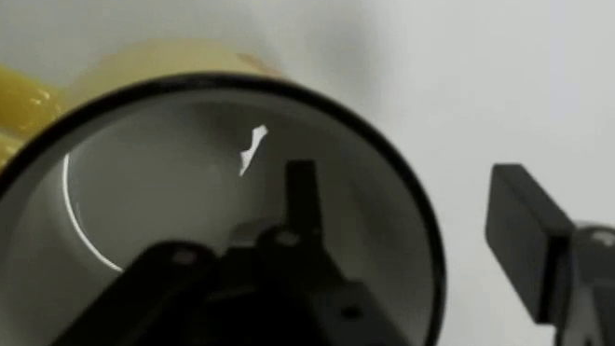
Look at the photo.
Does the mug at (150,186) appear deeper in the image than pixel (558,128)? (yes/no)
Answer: No.
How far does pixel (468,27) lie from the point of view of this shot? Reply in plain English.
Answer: It's about 0.211 m away.
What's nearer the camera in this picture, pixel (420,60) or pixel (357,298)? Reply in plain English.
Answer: Pixel (357,298) is nearer the lens.
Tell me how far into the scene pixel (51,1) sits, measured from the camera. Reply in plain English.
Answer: About 0.179 m from the camera.
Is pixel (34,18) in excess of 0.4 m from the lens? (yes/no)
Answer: No.
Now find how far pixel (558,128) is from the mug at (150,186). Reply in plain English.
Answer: I get 0.136 m.
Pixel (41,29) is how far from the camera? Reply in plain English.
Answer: The camera is 0.181 m from pixel (41,29).
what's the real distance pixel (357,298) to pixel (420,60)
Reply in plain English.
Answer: Just about 0.125 m.
